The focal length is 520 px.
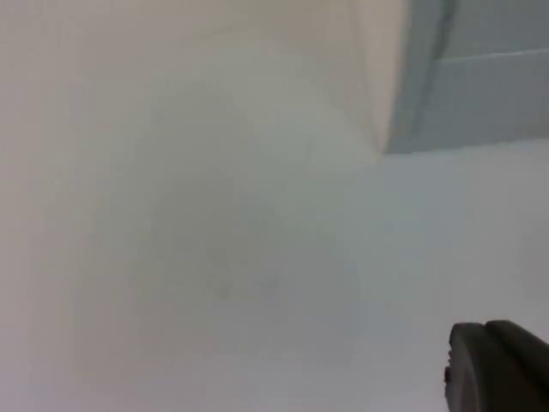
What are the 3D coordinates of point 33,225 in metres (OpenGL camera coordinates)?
(-0.153, -0.006, -0.334)

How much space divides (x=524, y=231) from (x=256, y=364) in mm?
168

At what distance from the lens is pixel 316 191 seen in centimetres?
32.1

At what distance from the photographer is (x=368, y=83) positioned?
0.333 m

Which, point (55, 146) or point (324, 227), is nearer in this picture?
point (324, 227)

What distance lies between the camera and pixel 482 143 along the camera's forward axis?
31.4 cm

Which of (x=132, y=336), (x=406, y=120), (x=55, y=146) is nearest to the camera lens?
(x=406, y=120)

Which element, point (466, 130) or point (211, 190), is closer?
point (466, 130)

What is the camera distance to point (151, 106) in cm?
35.3

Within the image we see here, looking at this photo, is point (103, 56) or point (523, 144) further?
point (103, 56)

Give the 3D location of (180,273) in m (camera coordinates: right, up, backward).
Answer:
(-0.058, -0.035, -0.314)

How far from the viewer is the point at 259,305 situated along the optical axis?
30.3 centimetres

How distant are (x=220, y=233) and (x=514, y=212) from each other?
172 mm

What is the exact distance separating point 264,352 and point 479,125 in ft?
0.566

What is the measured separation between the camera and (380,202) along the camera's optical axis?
1.032 feet

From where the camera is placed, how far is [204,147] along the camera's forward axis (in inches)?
13.34

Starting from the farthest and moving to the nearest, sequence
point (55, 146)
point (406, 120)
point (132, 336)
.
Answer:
point (55, 146)
point (132, 336)
point (406, 120)

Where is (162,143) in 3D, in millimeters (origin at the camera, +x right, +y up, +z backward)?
(-75, 47, -343)

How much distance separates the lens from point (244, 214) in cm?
32.2

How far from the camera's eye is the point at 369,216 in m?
0.313

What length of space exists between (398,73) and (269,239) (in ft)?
0.426

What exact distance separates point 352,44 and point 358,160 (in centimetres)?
8.4

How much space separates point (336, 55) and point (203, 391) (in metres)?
0.226
